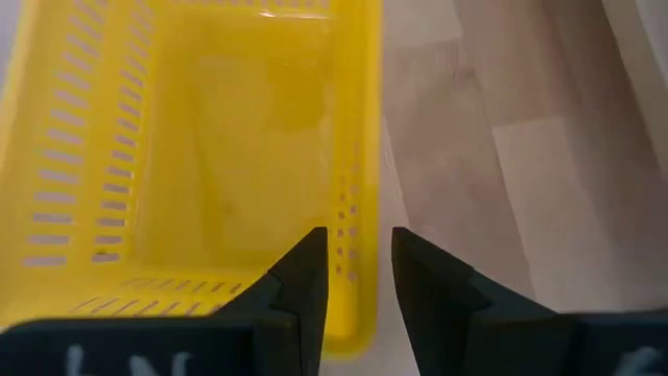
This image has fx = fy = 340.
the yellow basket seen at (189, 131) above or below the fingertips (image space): above
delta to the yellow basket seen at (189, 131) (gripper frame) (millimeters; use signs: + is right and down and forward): (-80, -24, 66)
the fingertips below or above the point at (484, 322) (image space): above
